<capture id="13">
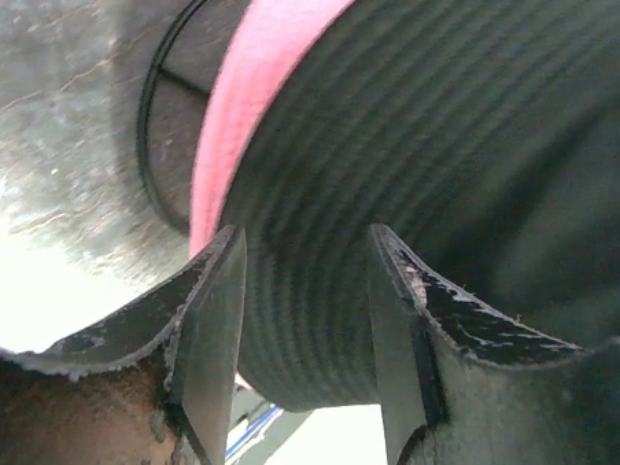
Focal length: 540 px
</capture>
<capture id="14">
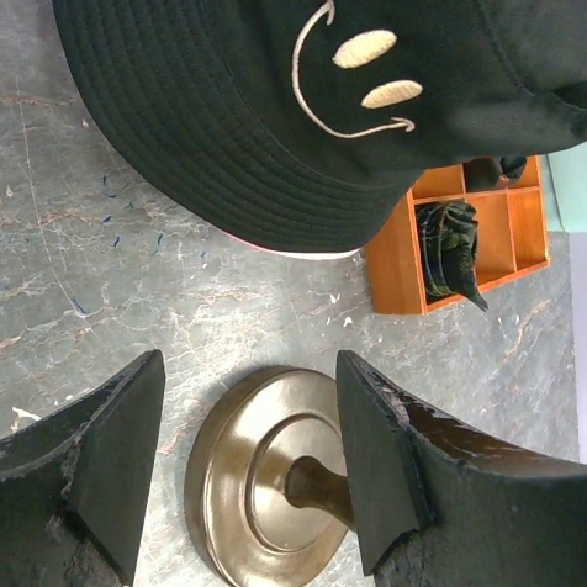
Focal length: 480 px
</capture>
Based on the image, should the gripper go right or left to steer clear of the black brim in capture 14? right
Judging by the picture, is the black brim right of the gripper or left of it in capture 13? right
